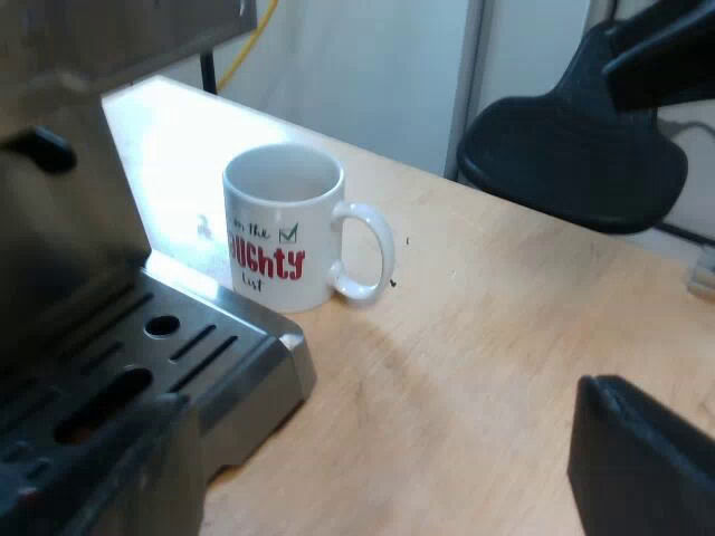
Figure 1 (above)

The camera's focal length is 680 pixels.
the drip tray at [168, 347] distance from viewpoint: 37 centimeters
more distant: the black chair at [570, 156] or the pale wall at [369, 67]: The pale wall
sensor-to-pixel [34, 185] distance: 34 centimeters
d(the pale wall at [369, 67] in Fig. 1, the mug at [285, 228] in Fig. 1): 105 centimeters
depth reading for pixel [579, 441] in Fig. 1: 12 centimeters
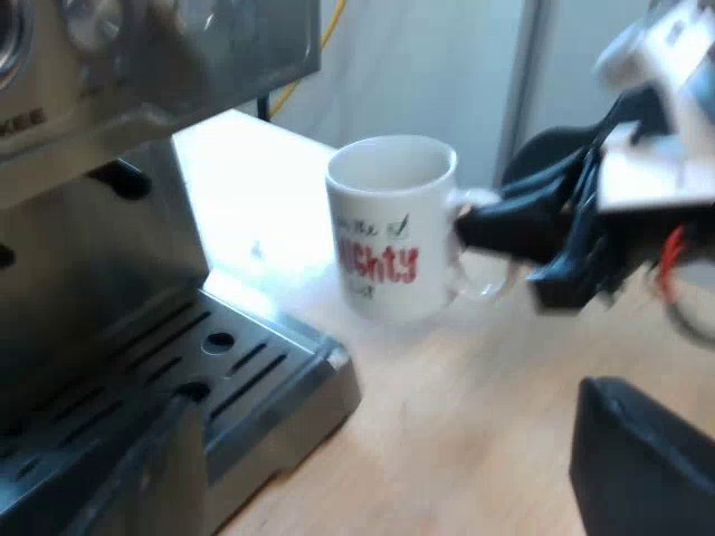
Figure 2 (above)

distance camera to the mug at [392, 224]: 38 centimeters
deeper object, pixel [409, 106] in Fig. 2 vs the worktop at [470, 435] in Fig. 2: Pixel [409, 106] in Fig. 2
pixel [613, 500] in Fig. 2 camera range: 10 centimeters
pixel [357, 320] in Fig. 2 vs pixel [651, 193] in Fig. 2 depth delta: 22 centimeters
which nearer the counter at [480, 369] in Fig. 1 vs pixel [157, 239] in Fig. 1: The counter at [480, 369] in Fig. 1
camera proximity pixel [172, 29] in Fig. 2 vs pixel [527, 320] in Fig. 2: Pixel [172, 29] in Fig. 2
